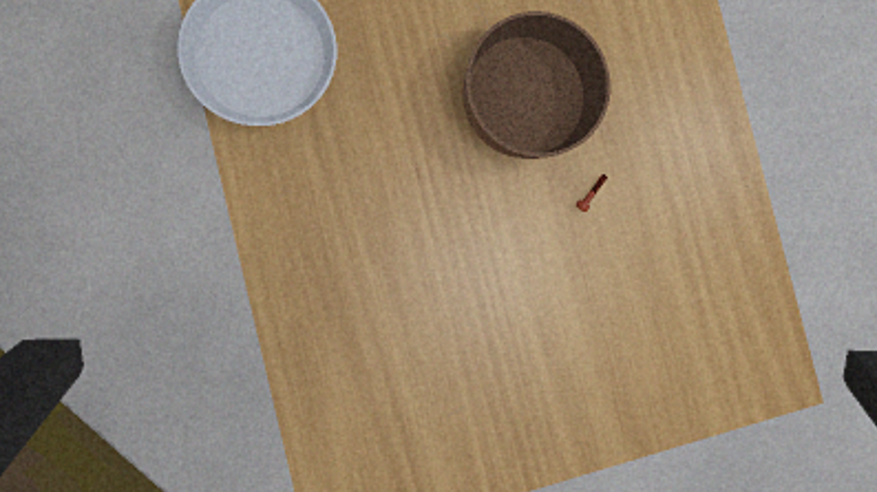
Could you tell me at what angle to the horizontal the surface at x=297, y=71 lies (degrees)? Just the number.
0
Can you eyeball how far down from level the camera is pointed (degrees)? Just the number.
83
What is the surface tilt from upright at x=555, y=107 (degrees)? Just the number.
90
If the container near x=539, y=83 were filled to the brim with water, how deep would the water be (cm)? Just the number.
3.3
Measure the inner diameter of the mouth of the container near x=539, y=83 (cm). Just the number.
7.4
